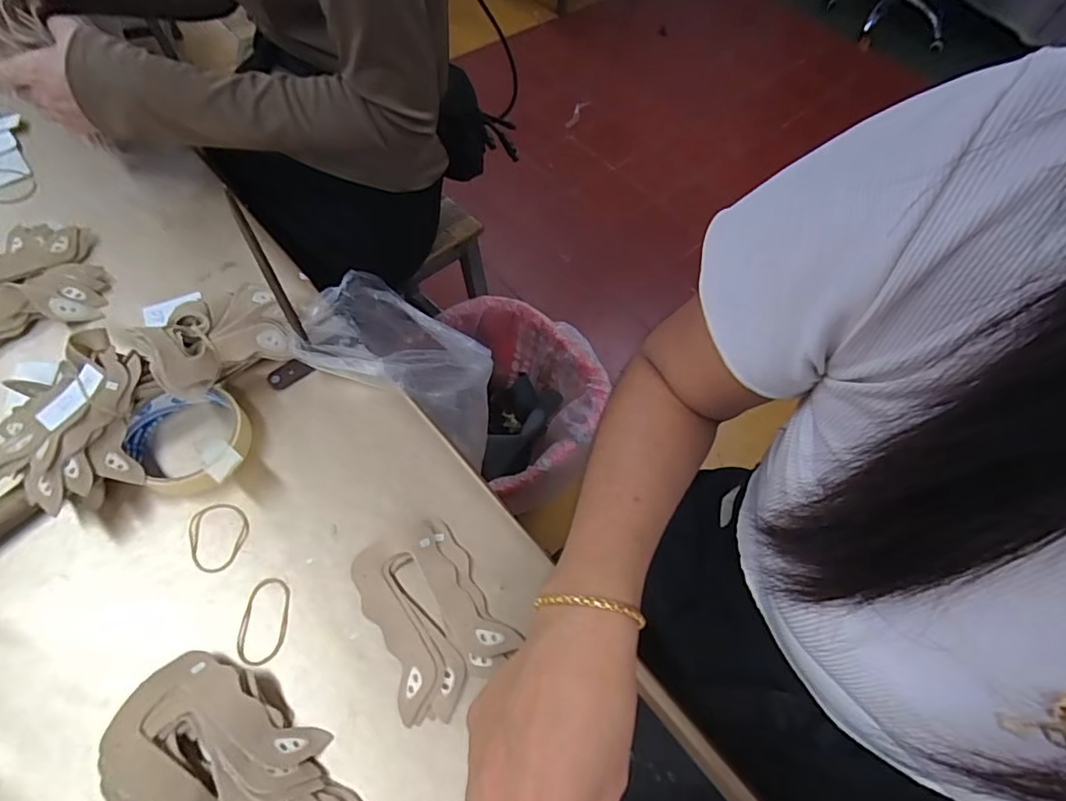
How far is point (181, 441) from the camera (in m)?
0.414
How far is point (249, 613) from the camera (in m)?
0.378
